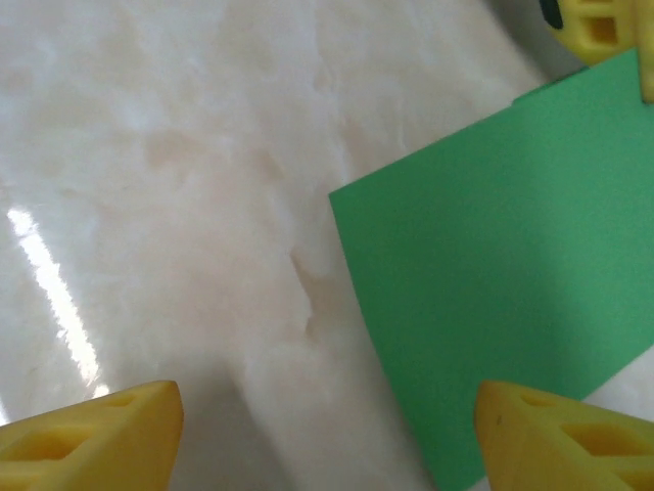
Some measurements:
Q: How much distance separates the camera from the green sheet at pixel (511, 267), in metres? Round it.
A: 0.11
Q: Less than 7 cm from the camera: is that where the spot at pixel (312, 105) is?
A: no
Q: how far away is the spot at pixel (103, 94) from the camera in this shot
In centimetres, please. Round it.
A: 12
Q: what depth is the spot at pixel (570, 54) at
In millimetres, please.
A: 154
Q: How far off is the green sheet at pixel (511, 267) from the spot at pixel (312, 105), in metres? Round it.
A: 0.08
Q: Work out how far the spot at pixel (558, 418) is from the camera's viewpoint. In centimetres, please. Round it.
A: 7
